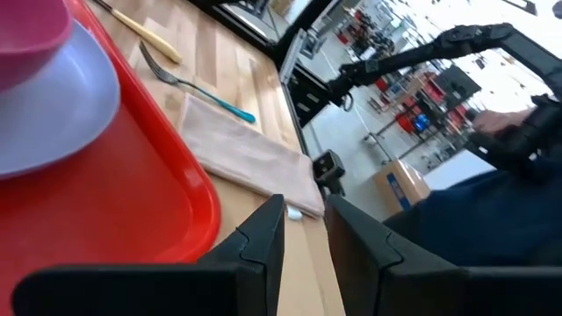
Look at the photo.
Q: how far ahead of the gripper tips is the tray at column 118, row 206 along its axis
Tell me briefly.
A: 4.4 inches forward.
Q: From the jaws, how far left or right is the tray? Tell me briefly.
A: 5.8 inches left, approximately.
